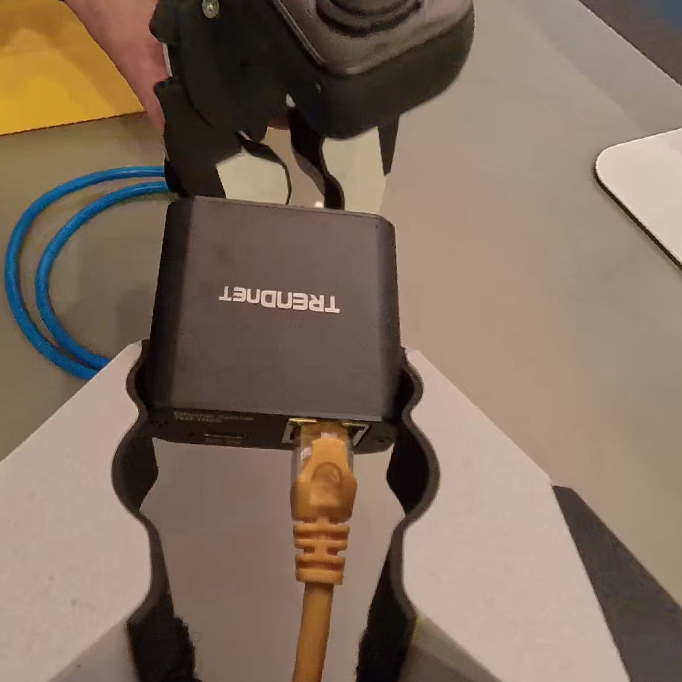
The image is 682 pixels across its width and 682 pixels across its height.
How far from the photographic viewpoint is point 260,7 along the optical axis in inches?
6.03

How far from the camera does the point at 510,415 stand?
290mm

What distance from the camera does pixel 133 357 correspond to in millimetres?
118

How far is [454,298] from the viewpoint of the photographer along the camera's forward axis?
332 millimetres

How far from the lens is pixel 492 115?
0.44 m

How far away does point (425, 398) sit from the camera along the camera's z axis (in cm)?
11.3

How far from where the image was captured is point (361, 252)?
0.13 metres
